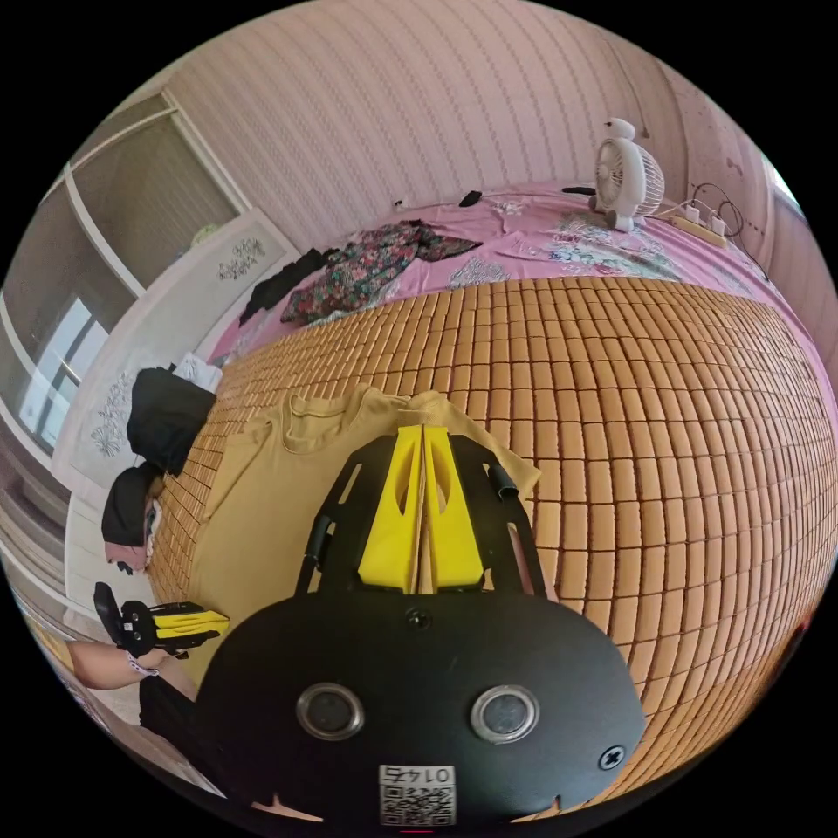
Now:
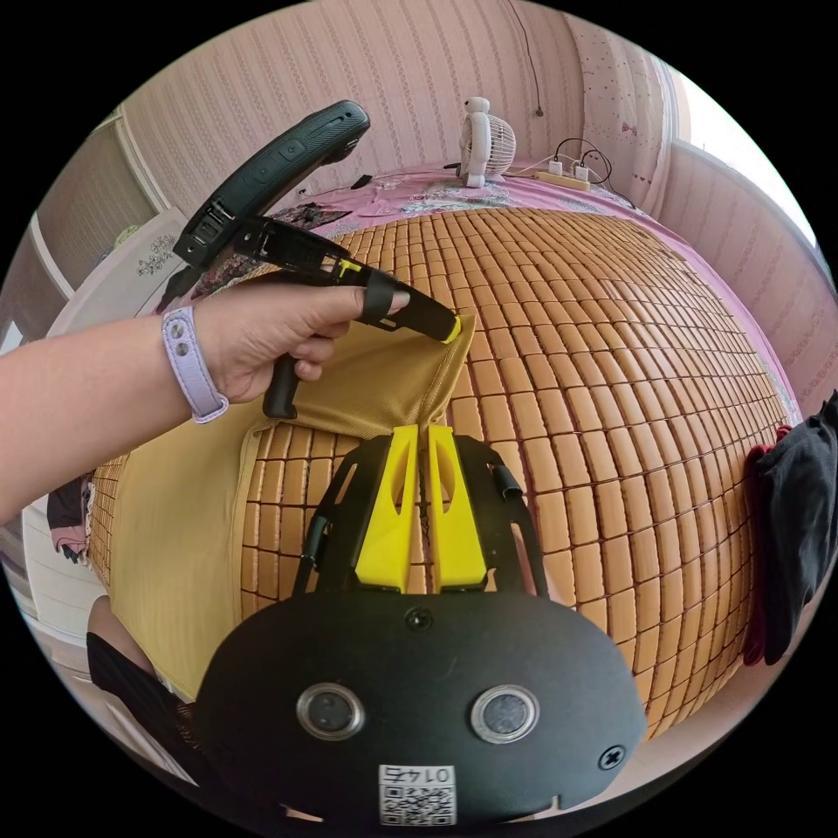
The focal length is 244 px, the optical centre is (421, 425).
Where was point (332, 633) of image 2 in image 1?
on the gripper
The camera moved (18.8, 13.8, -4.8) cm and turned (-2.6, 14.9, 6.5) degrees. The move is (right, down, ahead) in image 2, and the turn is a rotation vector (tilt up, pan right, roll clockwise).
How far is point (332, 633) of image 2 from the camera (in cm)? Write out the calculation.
Same point in image 1: it moves with the camera, so can't triangulate
Depth by eye ≈ 3.9 cm
